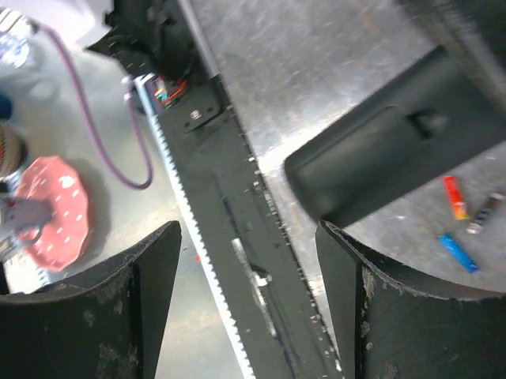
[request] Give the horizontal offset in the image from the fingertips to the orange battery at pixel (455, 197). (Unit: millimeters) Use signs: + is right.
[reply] +199
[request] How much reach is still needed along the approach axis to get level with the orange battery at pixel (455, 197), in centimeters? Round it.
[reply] 10
